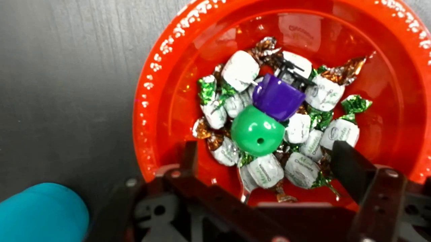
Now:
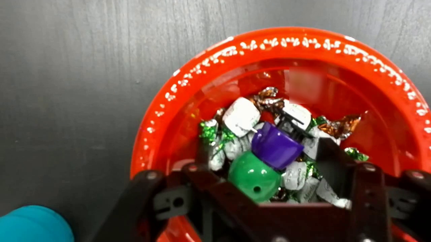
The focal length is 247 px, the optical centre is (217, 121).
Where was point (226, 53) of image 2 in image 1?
out of view
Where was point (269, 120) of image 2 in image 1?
[269, 72]
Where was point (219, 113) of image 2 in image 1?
[217, 69]
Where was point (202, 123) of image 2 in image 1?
[200, 80]
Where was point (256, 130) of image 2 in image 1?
[256, 83]
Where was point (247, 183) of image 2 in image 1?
[250, 136]
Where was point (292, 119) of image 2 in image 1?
[293, 67]
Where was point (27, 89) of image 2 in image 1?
[21, 67]
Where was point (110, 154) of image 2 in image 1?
[112, 125]
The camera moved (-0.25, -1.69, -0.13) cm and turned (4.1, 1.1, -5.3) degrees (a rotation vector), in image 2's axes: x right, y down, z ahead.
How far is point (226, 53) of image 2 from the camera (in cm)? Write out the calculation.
Same point in image 1: out of view, so can't triangulate
Depth ≈ 12.5 cm
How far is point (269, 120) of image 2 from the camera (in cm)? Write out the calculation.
Same point in image 1: (269, 72)
Lens distortion: small
Without the rotation = (269, 72) rotated by (-4.1, -1.1, 5.3) degrees = (267, 95)
Parallax in y = 95 − 120 = -25 px
Pixels from centre = 95 − 121 = -26 px
Depth = (focal length × move down − pixels from centre × move ahead) ÷ parallax = (247 × (-1.69) − (-26) × (-0.13)) ÷ (-25) = (-417.43 − 3.38) ÷ (-25) = -420.81 ÷ (-25) = 16.8 cm
